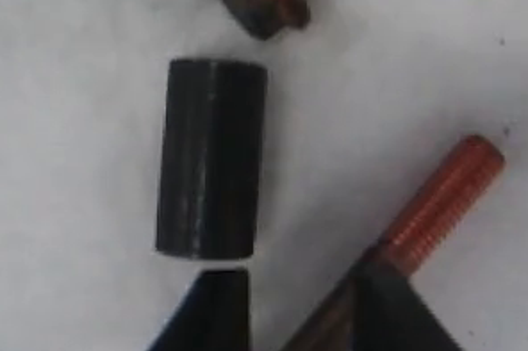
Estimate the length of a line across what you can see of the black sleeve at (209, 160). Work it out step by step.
Real span ≈ 1.7 cm
Edge pixels: (161, 157), (260, 165)
Span in the image = sqrt((260 - 161)^2 + (165 - 157)^2) = 99 px
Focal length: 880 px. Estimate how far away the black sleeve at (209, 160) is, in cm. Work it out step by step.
Depth = focal length * real span / span in the image = 880 * 1.7 / 99 = 15.1 cm
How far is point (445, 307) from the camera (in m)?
0.170
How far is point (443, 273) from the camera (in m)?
0.170
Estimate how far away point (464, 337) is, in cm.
17.1
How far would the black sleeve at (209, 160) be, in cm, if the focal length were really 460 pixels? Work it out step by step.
Depth = focal length * real span / span in the image = 460 * 1.7 / 99 = 7.9 cm
